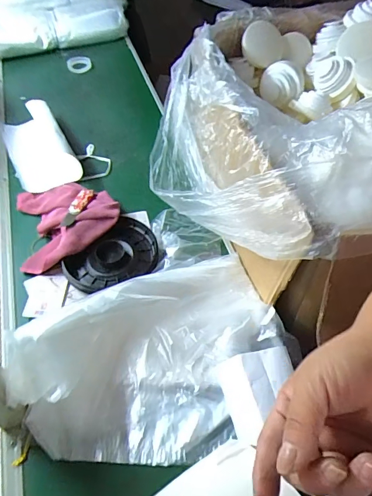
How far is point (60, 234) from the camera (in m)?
0.61
